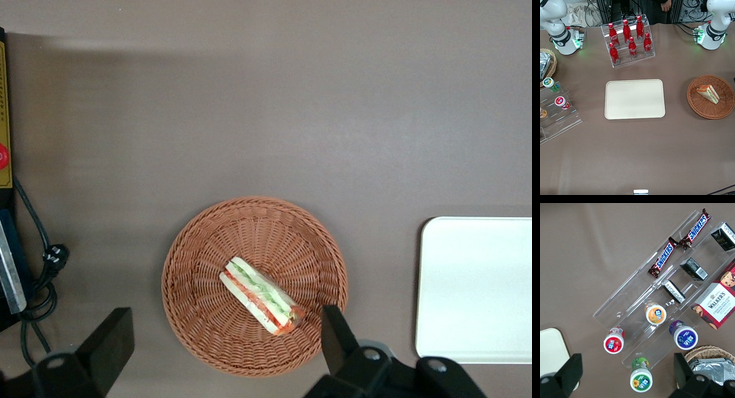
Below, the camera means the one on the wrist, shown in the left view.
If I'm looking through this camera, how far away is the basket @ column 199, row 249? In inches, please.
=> About 21.3 inches.
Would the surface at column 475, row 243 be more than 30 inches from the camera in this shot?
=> No.
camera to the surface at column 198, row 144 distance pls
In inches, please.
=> Roughly 21.3 inches.
